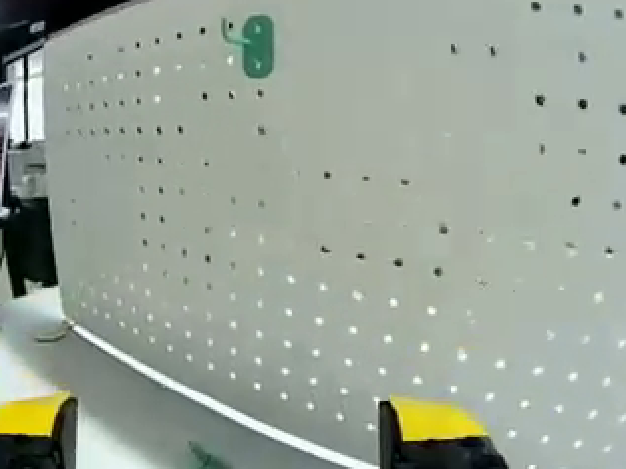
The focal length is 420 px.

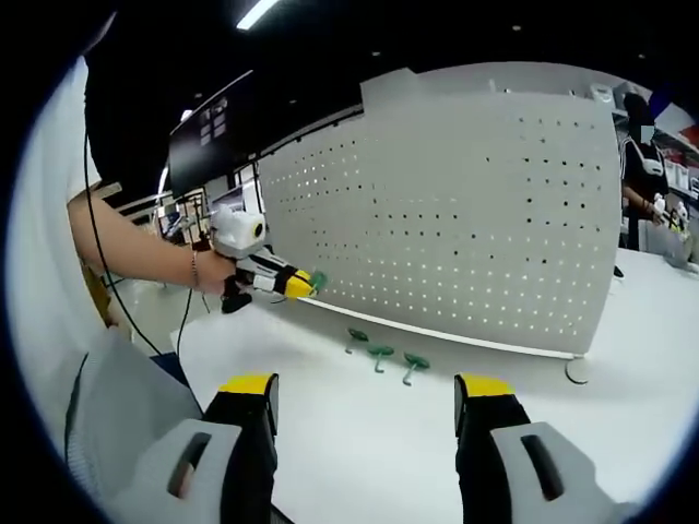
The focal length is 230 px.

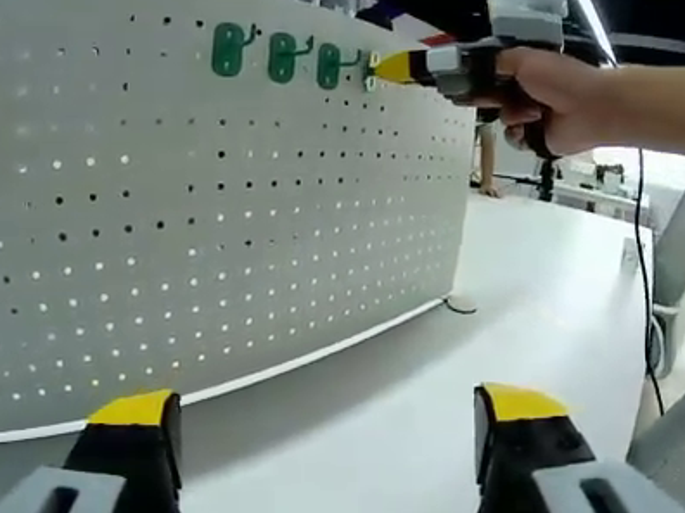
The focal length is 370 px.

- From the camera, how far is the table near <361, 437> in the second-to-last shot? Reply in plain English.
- Along the camera's viewing axis, the table near <361, 437> in the second-to-last shot is 21.5 cm out.
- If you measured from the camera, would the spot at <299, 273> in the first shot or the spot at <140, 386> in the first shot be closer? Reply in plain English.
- Between the spot at <299, 273> in the first shot and the spot at <140, 386> in the first shot, the one more in the foreground is the spot at <299, 273> in the first shot.
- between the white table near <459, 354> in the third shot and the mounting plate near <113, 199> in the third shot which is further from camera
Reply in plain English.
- Looking at the white table near <459, 354> in the third shot and the mounting plate near <113, 199> in the third shot, the one further back is the white table.
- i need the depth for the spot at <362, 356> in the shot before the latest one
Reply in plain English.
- Seen from the camera, the spot at <362, 356> in the shot before the latest one lies at a depth of 35.8 cm.
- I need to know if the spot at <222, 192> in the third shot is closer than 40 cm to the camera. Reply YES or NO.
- YES
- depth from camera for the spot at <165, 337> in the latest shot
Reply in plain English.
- The distance between the lens and the spot at <165, 337> in the latest shot is 28.2 cm.
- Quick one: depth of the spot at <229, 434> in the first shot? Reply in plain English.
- The z-distance from the camera to the spot at <229, 434> in the first shot is 33.8 cm.
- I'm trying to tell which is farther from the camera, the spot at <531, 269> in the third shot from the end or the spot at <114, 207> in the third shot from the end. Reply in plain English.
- In terms of distance to the camera, between the spot at <531, 269> in the third shot from the end and the spot at <114, 207> in the third shot from the end the larger belongs to the spot at <114, 207> in the third shot from the end.
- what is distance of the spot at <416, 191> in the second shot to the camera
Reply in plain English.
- The spot at <416, 191> in the second shot appears at a camera distance of 31.3 cm.
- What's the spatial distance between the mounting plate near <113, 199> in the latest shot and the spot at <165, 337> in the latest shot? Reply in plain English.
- In the real scene, the mounting plate near <113, 199> in the latest shot and the spot at <165, 337> in the latest shot are separated by 12.6 cm, point to point.
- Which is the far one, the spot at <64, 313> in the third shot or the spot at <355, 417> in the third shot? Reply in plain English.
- Between the spot at <355, 417> in the third shot and the spot at <64, 313> in the third shot, the one that lies farther from the camera is the spot at <355, 417> in the third shot.
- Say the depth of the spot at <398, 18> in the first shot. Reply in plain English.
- In camera coordinates, the spot at <398, 18> in the first shot has a depth of 22.2 cm.
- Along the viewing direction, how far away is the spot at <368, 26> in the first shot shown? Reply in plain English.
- The photo places the spot at <368, 26> in the first shot shown at a depth of 23.1 cm.
